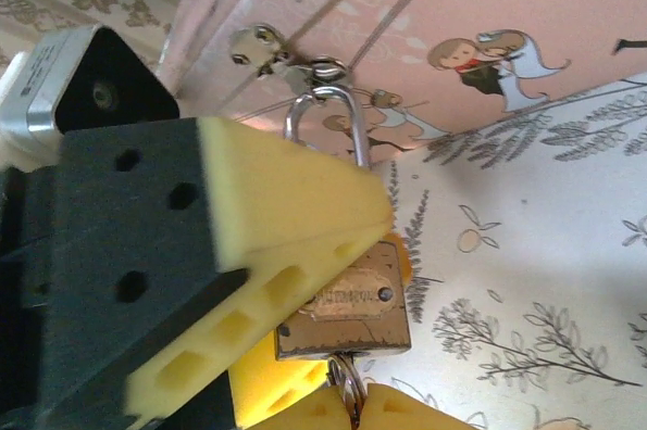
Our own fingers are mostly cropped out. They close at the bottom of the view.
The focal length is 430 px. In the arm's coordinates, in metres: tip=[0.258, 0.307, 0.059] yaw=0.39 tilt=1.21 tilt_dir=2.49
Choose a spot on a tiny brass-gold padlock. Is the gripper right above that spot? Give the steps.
Tiny brass-gold padlock: pixel (353, 316)
Spot straight below the gripper: (354, 412)
Gap right in the picture ≈ 0.011 m
Gap up in the picture ≈ 0.017 m
Picture right, in the arm's axes = (cos(yaw), sin(yaw)) = (cos(0.39), sin(0.39)) = (0.925, 0.380)
Picture up, in the arm's axes = (-sin(yaw), cos(yaw)) = (-0.380, 0.925)
Move = gap right × picture right + gap up × picture up = 0.011 × (0.925, 0.380) + 0.017 × (-0.380, 0.925) = (0.004, 0.020) m
New position = tip + move = (0.258, 0.307) + (0.004, 0.020) = (0.262, 0.327) m
Length of the move = √(0.004² + 0.020²) = 0.02040 m
Lined up (within 0.02 m)? 0.02040 ≥ 0.02, so no
